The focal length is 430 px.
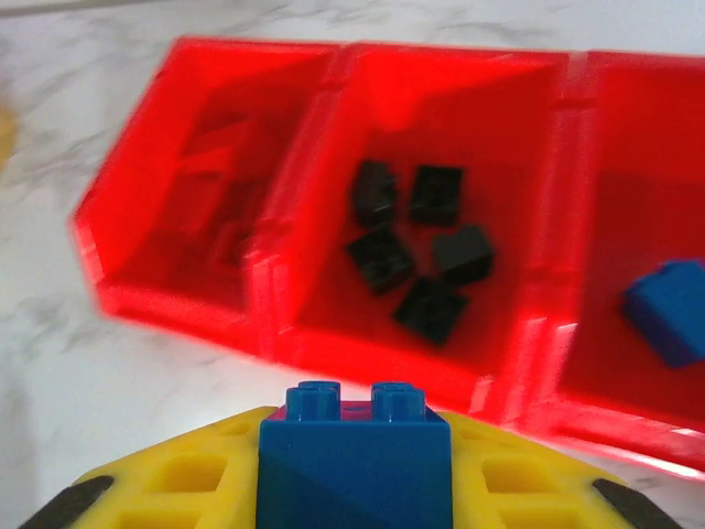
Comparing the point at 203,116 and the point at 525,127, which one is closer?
the point at 525,127

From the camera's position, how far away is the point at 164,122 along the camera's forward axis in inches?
10.66

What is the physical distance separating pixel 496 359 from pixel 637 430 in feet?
0.199

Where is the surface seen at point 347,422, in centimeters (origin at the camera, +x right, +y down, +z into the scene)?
(-0.1, 2.4, 6.8)

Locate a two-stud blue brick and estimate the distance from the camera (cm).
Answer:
(355,446), 6.6 cm

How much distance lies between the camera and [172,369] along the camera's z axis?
27.2 centimetres

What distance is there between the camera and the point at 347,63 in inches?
9.33

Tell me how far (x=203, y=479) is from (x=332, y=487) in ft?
0.065

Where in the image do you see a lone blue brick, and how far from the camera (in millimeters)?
(670, 311), 196 millimeters

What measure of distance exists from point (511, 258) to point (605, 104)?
0.300 ft

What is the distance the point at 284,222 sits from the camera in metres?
0.203

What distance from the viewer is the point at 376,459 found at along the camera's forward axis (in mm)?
66

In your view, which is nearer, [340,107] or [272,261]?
[272,261]

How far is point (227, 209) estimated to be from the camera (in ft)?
0.930

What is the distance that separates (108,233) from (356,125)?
0.158 metres

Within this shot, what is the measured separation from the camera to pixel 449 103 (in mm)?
251

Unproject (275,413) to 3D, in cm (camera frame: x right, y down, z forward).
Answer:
(-1.4, 2.7, 8.0)

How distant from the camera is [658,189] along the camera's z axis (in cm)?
25.2

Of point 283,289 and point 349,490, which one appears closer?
point 349,490
